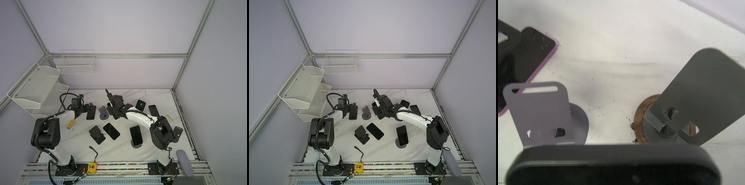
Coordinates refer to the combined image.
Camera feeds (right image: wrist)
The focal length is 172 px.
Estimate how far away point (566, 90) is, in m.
0.167
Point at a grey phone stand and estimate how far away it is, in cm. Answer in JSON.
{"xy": [539, 106], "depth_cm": 17.2}
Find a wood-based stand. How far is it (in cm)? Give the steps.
Pixel: (709, 93)
Edge pixels: (672, 81), (719, 132)
Size in pixels = sqrt((719 - 672)^2 + (132 - 81)^2) = 69 px
Actual size ≈ 6.8 cm
Distance from the camera = focal length * actual size / size in pixels = 172 * 6.8 / 69 = 17.0 cm
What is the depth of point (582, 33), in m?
0.321
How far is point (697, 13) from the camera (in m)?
0.352
